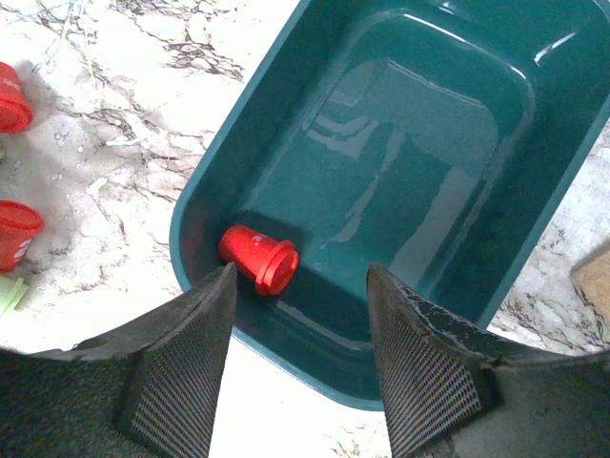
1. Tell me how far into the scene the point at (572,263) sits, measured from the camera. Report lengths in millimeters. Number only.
237
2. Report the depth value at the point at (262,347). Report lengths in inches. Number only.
7.2
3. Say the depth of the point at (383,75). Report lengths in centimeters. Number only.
25.3
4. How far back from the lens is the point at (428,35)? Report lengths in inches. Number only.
9.9
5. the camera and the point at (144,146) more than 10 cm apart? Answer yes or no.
yes
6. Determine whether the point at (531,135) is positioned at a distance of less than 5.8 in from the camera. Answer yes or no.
no
